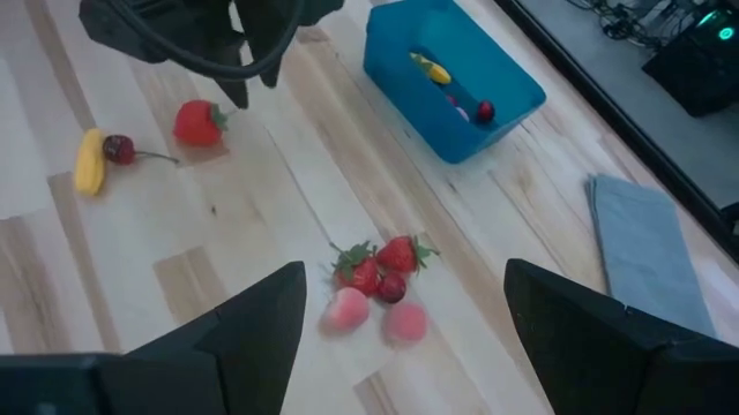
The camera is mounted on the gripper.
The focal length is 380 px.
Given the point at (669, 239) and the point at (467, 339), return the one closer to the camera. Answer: the point at (467, 339)
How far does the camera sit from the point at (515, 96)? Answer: 16.9 in
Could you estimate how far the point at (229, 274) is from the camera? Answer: 11.4 in
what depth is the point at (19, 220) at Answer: 10.6 in
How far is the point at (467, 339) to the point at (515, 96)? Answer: 11.0 in
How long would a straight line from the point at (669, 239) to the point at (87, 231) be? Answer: 22.8 in
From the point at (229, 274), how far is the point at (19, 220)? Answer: 6.0 in
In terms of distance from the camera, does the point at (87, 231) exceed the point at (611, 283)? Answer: no
